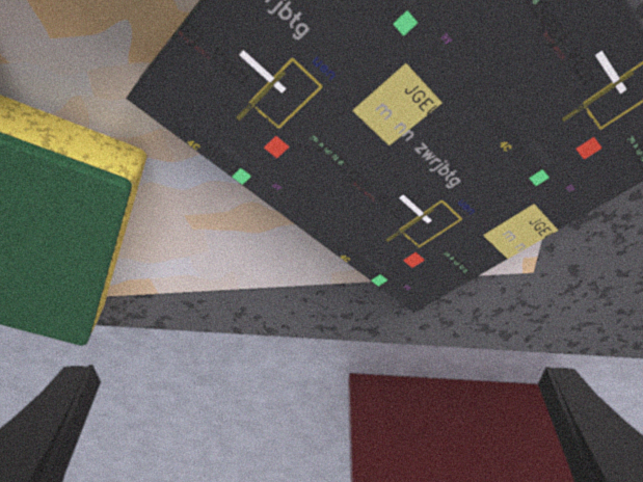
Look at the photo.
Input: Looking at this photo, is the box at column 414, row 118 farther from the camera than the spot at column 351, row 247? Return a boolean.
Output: false
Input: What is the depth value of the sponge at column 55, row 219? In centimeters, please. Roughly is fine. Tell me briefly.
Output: The sponge at column 55, row 219 lies at roughly 20 centimeters from the camera.
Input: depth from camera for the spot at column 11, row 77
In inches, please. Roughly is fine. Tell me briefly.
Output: Measured from the camera, the spot at column 11, row 77 is 7 inches away.
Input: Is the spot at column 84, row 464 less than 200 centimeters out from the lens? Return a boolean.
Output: false
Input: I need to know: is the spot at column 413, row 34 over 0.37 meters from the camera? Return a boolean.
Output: false
